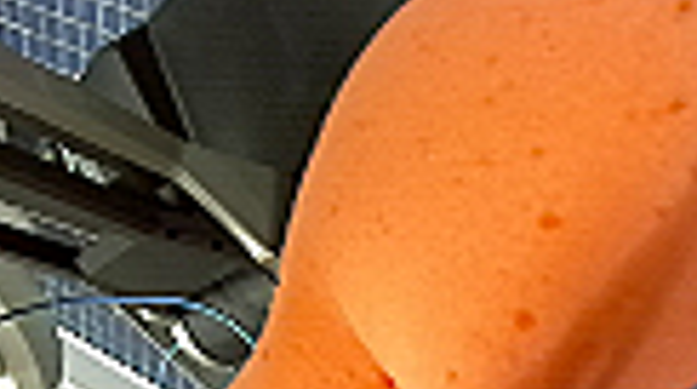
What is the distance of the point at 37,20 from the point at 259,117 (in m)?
0.77

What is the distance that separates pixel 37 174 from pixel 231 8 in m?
0.28

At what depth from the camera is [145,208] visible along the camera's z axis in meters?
0.35

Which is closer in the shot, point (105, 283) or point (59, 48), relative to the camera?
point (105, 283)

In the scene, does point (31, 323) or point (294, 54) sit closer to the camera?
point (294, 54)

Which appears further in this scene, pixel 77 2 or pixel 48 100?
pixel 77 2

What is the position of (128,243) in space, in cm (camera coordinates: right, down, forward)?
(-15.3, 3.4, 35.8)

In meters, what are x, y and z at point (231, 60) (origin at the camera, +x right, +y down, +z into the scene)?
(-0.119, -0.137, 0.524)

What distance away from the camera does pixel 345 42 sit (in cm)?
39.8

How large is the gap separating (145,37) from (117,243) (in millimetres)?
312

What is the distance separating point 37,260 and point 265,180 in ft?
0.56

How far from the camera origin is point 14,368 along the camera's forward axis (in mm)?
641

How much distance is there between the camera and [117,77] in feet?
1.88

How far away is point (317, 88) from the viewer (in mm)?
428

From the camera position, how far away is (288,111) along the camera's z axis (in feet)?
1.62

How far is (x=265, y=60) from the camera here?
0.50m

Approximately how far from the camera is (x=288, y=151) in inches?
19.85
